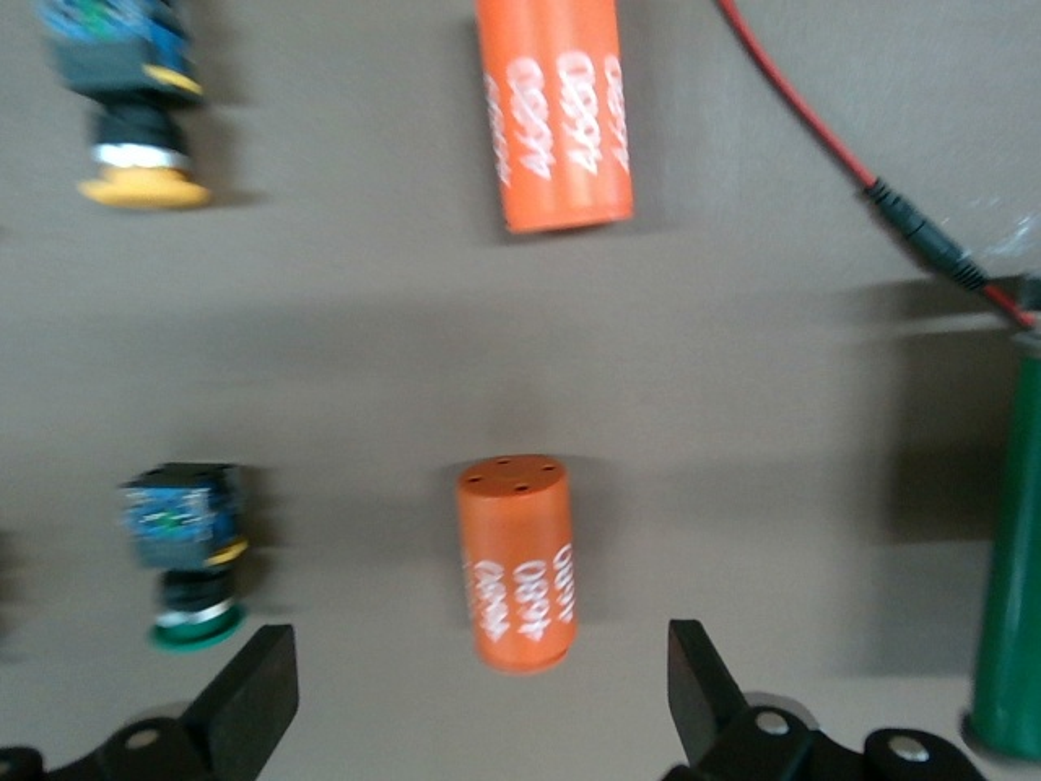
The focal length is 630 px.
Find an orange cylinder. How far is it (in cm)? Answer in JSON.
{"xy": [547, 49], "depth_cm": 19.6}
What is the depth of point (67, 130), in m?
0.25
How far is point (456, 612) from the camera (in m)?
0.30
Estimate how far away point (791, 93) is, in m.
0.23
